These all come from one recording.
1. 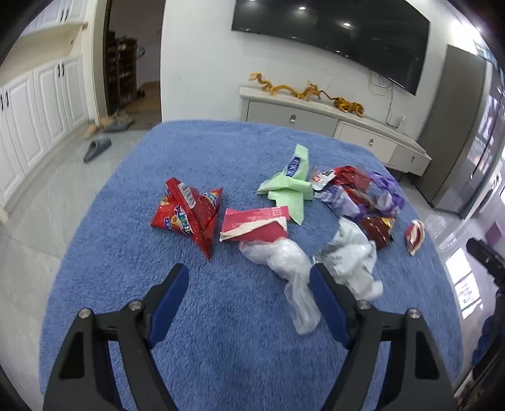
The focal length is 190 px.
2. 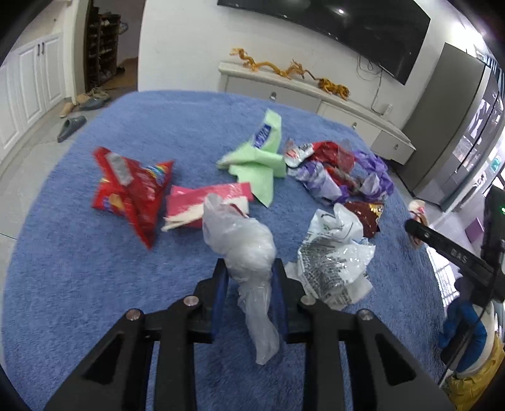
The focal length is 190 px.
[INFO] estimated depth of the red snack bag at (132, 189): 12.1 cm.
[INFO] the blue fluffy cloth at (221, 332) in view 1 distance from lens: 13.9 cm.
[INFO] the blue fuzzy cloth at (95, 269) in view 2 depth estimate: 11.5 cm.
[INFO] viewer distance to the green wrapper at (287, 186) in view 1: 23.9 cm.
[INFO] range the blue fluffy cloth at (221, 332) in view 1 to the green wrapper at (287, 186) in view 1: 18.2 cm.
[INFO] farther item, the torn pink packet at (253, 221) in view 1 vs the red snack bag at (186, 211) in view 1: The torn pink packet.
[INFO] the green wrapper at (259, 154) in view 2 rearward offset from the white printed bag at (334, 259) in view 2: 7.5 cm.
